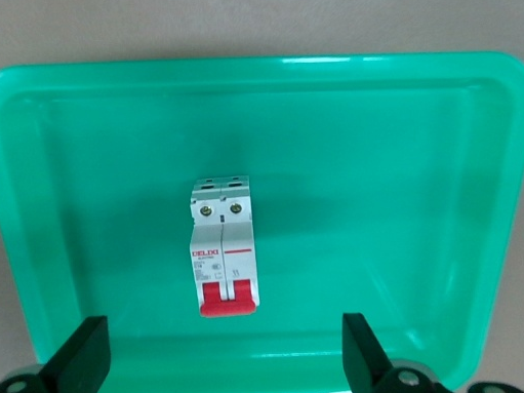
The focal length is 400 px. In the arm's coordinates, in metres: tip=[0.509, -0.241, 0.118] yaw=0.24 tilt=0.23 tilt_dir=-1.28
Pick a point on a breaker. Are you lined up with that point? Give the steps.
Breaker: pixel (223, 249)
Going straight down, the gripper lands at: (229, 248)
Error right in the picture ≈ -0.003 m
Error up in the picture ≈ 0.000 m
Picture right, in the arm's axes = (cos(yaw), sin(yaw)) = (cos(0.24), sin(0.24)) = (0.971, 0.238)
Picture up, in the arm's axes = (-sin(yaw), cos(yaw)) = (-0.238, 0.971)
Move = error right × picture right + error up × picture up = -0.003 × (0.971, 0.238) + 0.000 × (-0.238, 0.971) = (-0.003, -0.001) m
Goal = tip + move = (0.509, -0.241) + (-0.003, -0.001) = (0.506, -0.242) m
Length of the move = √((-0.003)² + (-0.001)²) = 0.003 m
Lined up (within 0.02 m)? 0.003 < 0.02, so yes
